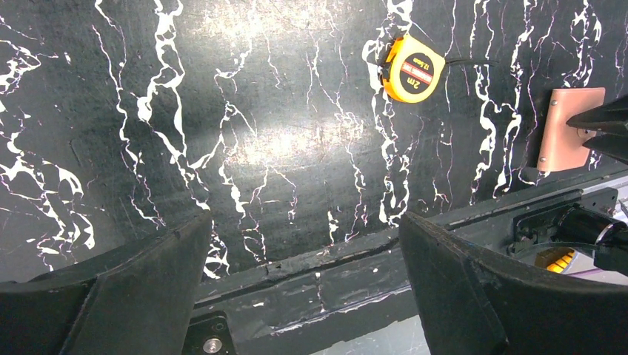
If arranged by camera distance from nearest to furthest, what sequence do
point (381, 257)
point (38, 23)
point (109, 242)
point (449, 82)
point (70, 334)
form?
point (70, 334)
point (38, 23)
point (109, 242)
point (449, 82)
point (381, 257)

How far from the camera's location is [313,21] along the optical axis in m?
0.29

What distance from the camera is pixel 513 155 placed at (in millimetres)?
416

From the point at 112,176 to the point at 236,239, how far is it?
0.425 feet

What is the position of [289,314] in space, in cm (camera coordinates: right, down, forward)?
(-2.3, 16.3, 38.9)

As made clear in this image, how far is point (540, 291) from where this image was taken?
6.0 centimetres

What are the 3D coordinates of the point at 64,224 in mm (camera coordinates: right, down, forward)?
(-217, 39, 282)

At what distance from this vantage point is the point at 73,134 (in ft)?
0.86

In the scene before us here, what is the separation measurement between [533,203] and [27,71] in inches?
23.45

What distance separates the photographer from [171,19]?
25.9cm

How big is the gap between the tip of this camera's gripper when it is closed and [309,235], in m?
0.22

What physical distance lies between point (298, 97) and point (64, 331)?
0.898ft

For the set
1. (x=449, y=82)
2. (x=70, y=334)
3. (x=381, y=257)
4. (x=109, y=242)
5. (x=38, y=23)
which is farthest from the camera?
(x=381, y=257)

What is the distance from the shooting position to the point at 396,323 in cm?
44.4

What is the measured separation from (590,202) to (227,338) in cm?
56.1

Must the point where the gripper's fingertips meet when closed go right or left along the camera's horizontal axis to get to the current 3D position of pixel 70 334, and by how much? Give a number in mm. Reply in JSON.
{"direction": "left", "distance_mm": 45}

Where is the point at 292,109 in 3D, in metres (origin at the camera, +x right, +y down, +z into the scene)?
(-0.015, -0.069, 0.311)

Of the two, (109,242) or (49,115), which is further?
(109,242)

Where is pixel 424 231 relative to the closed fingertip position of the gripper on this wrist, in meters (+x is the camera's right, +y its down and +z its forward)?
(0.046, 0.001, -0.031)

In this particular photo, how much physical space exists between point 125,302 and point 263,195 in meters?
0.25

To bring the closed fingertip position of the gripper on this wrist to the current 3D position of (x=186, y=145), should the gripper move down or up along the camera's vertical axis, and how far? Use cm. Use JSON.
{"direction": "up", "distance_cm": 5.0}

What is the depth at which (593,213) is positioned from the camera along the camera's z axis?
0.44 m

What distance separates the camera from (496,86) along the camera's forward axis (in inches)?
14.72

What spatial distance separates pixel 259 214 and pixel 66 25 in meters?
0.22

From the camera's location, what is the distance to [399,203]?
0.38 m

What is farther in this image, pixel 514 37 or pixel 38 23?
pixel 514 37

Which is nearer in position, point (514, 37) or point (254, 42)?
point (254, 42)
